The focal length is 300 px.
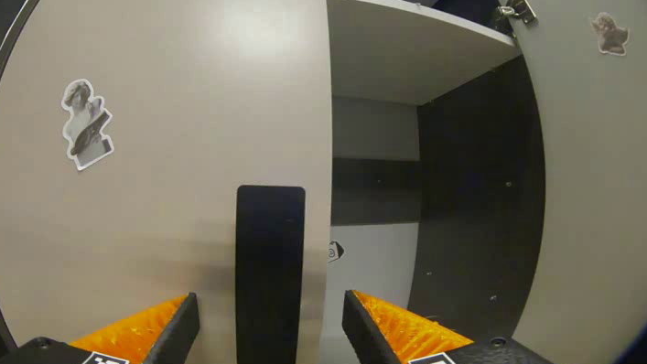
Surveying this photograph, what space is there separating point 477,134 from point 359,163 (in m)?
0.19

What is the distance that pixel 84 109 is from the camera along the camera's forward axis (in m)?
0.12

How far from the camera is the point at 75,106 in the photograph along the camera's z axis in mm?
117

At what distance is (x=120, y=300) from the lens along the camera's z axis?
0.12m

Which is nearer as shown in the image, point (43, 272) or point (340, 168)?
point (43, 272)

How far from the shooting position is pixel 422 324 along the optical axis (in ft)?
0.36

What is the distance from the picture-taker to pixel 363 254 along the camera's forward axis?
1.547 ft

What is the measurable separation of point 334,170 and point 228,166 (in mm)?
321

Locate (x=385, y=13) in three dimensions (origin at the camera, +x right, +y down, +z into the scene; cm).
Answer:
(5.7, -15.5, 20.0)

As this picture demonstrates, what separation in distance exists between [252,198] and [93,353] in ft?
0.31

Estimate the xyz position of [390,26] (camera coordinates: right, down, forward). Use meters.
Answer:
(0.065, -0.154, 0.223)

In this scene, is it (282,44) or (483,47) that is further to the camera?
(483,47)

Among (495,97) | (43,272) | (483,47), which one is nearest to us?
(43,272)

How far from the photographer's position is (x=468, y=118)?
35.2 centimetres

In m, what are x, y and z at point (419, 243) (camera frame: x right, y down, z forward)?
(0.168, 0.120, 0.477)

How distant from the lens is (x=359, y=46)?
266 mm

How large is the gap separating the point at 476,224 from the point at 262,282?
318 millimetres

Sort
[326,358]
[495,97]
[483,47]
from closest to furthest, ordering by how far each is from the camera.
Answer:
[483,47]
[495,97]
[326,358]

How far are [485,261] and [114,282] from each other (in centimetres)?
37.1

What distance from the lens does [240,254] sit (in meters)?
0.11

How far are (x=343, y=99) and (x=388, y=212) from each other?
0.728ft

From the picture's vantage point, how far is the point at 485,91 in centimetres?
31.0

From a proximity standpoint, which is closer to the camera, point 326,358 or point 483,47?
point 483,47
